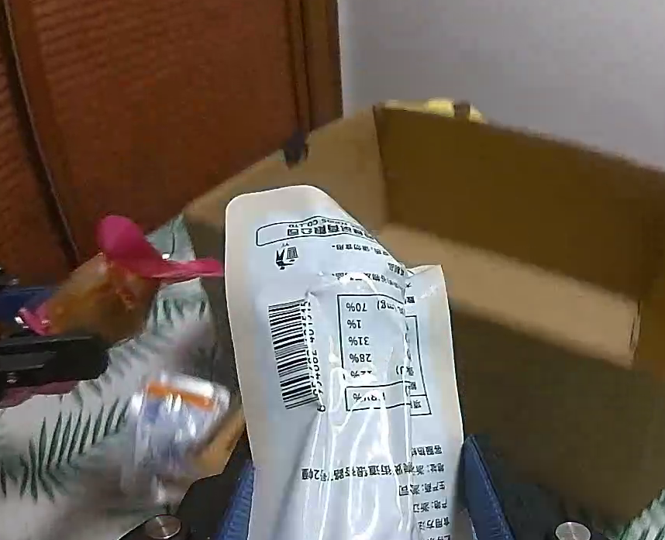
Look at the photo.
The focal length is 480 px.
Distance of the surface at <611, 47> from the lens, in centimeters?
Maybe 147.8 centimeters.

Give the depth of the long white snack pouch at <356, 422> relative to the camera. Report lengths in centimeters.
Roughly 9.6 centimeters from the viewpoint.

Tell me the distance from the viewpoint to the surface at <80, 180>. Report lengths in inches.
That's 30.9 inches.

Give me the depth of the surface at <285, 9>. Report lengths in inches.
I'd estimate 42.6 inches.

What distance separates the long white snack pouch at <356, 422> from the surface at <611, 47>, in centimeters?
That's roughly 196.8 centimeters.

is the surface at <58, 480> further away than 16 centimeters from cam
Yes.

